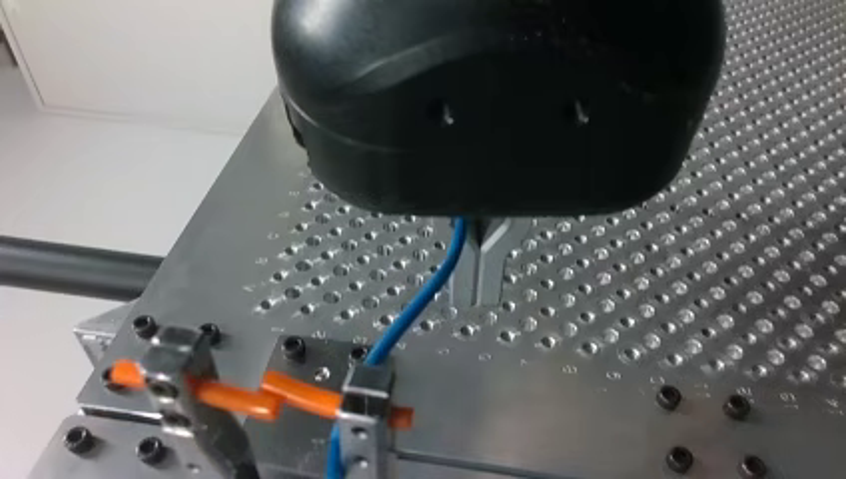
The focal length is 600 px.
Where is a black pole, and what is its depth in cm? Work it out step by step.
Location: (48, 266)
Edges: (75, 295), (81, 247)
Size in pixels = sqrt((81 - 75)**2 + (295 - 247)**2) = 48 px
Actual size ~ 2.8 cm
Depth = focal length * actual size / size in pixels = 600 * 2.8 / 48 = 35.0 cm
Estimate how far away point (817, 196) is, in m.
0.397
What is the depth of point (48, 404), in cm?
103.3
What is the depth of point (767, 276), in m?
0.346
